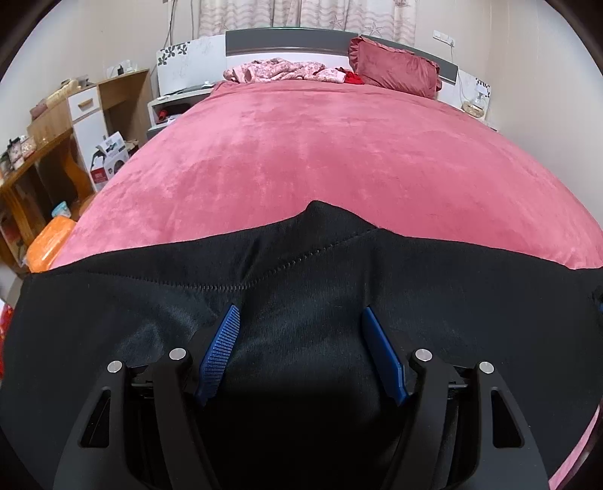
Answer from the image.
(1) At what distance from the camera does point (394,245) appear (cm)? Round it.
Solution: 13
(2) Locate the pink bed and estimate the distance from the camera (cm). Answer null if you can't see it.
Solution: (320,150), 26 cm
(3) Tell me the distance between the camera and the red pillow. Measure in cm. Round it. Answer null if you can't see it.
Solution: 110
